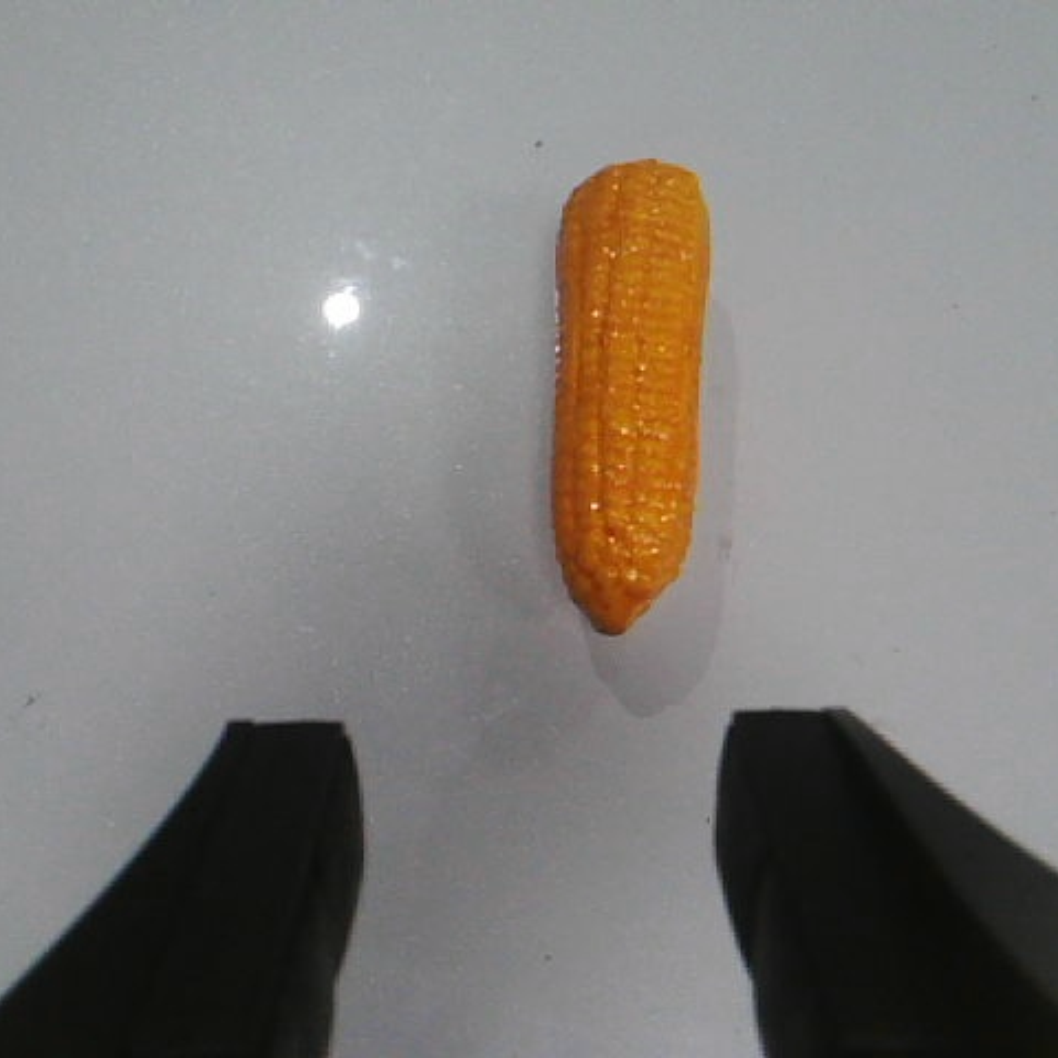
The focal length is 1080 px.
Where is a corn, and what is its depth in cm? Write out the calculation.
Position in the image: (635, 232)
Opposite edges: (623, 631), (636, 162)
Size in pixels = sqrt((636 - 623)^2 + (631 - 162)^2) = 469 px
Actual size: about 13.1 cm
Depth = focal length * actual size / size in pixels = 1080 * 13.1 / 469 = 30.2 cm
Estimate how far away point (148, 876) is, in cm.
8.8
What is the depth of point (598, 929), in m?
0.276
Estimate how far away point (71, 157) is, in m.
0.368
